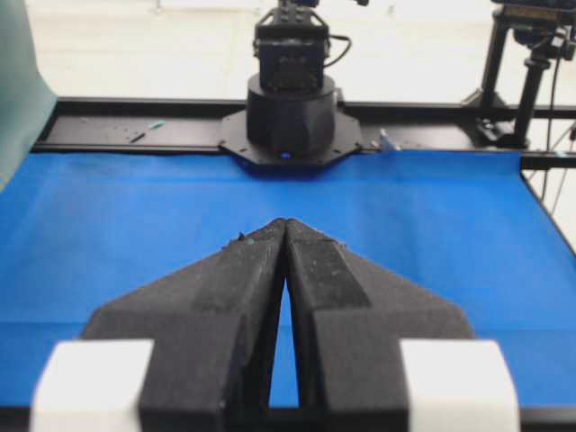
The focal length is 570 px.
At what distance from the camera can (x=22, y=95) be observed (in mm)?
817

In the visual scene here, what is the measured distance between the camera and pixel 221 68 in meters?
2.644

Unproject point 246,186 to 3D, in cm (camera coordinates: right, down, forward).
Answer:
(-4.1, -3.3, 73.8)

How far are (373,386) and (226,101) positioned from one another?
0.884 m

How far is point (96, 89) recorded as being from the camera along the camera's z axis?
95.26 inches

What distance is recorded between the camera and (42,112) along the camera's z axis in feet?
2.844

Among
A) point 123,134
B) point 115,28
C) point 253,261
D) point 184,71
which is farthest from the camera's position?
point 115,28

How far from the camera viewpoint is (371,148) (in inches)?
31.38

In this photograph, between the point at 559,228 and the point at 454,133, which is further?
the point at 454,133

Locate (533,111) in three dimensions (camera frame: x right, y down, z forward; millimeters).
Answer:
(383, -152, 856)

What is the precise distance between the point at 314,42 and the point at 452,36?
2.591 meters

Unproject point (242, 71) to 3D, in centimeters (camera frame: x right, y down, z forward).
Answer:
(-16.2, -64.2, 261.4)

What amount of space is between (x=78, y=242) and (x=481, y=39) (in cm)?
288.0

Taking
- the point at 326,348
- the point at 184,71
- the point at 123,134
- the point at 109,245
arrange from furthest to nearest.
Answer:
the point at 184,71 → the point at 123,134 → the point at 109,245 → the point at 326,348

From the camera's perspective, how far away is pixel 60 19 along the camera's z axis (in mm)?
3278

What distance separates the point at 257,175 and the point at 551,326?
39.4cm

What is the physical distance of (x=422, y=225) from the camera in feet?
2.212

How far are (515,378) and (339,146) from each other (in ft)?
1.287

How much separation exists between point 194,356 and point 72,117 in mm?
899

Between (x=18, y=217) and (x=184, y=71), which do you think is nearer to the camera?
(x=18, y=217)

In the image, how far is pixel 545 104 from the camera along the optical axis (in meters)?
0.941

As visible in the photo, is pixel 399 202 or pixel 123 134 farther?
pixel 123 134

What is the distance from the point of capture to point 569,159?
2.601 ft
